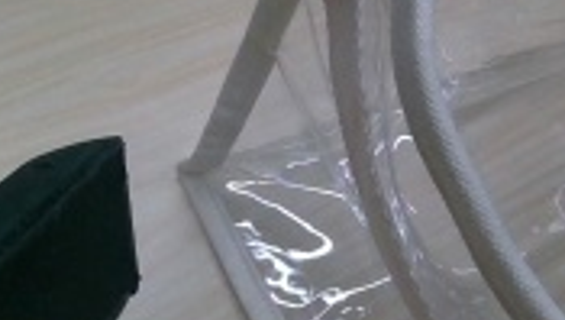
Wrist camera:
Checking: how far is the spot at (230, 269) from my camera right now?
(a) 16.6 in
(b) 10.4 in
b
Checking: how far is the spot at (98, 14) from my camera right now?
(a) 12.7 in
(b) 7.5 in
a
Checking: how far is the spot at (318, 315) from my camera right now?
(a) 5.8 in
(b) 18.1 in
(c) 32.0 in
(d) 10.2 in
d
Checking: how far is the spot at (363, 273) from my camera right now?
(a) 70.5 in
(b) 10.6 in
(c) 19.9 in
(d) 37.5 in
b
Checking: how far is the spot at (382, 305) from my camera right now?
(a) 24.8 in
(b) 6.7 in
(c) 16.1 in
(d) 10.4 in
d
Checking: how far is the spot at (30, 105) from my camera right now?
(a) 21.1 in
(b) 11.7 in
b
